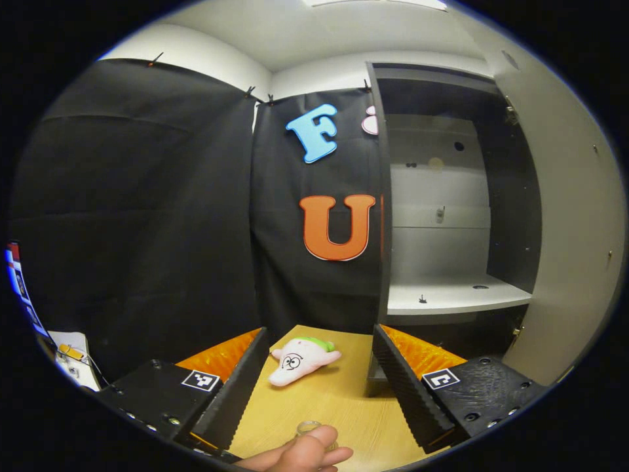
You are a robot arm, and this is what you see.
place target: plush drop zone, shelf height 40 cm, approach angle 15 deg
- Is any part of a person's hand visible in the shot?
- Yes, some fingers show at the bottom of the frame.
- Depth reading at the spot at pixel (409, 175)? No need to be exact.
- approximately 51 cm
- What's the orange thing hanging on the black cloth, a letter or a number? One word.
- Letter
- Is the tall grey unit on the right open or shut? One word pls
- Open
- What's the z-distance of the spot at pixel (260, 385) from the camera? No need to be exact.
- approximately 41 cm
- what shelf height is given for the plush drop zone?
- 40 cm
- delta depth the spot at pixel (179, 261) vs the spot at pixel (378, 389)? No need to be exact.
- approximately 25 cm
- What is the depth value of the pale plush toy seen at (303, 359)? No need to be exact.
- approximately 45 cm
